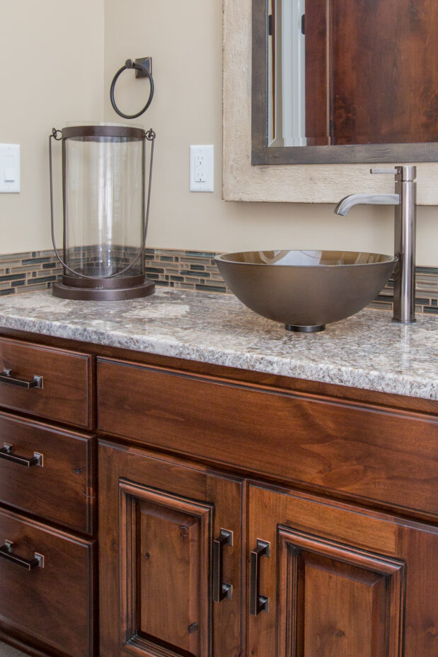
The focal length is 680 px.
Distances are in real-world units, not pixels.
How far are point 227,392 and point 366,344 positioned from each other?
265mm

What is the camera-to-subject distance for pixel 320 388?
1.14 m

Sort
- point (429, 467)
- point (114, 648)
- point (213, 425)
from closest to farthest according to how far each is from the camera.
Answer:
point (429, 467) < point (213, 425) < point (114, 648)

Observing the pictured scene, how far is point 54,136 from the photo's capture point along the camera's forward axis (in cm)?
182

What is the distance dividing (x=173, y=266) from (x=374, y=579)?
1.04 metres

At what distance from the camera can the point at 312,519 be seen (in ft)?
3.90

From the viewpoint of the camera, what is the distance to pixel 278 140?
5.40ft

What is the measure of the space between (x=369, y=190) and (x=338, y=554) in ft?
2.56

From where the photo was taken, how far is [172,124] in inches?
74.0

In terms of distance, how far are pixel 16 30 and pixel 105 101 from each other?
36 centimetres

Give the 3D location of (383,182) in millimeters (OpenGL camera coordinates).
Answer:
(377, 336, -1504)

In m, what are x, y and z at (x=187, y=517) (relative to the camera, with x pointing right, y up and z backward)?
(-0.06, -0.34, -1.37)

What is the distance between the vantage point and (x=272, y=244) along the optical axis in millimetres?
1747

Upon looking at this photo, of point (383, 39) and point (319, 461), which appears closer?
point (319, 461)

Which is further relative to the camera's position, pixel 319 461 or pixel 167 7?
pixel 167 7

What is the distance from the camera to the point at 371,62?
1.46 meters

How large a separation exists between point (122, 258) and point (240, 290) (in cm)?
70

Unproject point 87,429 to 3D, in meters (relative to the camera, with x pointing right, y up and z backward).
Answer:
(-0.27, -0.20, -1.48)

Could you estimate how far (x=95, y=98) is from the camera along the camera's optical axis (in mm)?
2008

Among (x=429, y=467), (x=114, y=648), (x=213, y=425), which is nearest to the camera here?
(x=429, y=467)

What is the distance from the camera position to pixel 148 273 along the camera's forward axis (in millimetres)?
2000

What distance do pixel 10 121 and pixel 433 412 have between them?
4.31 ft

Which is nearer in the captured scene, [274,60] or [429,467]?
[429,467]
